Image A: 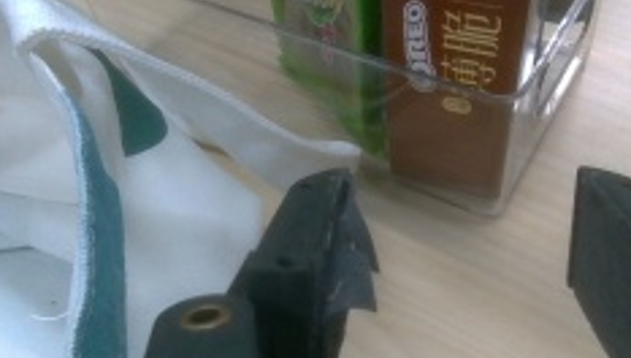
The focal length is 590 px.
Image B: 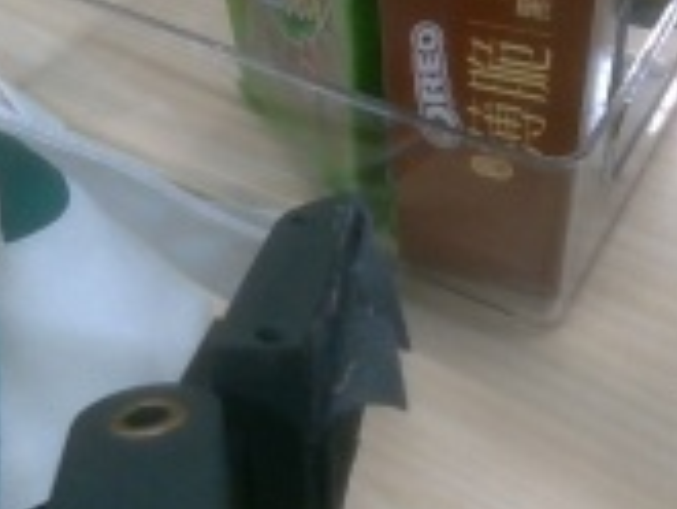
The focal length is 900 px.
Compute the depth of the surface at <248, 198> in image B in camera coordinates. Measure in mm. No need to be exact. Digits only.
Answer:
336
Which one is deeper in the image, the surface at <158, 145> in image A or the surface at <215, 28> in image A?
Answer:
surface at <215, 28> in image A
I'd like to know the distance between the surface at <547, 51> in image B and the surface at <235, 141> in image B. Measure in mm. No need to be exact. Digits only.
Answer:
172
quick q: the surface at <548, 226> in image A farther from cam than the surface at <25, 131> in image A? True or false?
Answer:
False.
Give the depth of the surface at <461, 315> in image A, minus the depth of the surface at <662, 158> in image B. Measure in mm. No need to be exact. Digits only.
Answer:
-85
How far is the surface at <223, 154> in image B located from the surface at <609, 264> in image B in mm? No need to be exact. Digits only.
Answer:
153
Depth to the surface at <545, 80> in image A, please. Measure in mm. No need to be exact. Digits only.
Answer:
247
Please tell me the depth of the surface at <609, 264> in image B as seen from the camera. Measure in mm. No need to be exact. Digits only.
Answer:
298
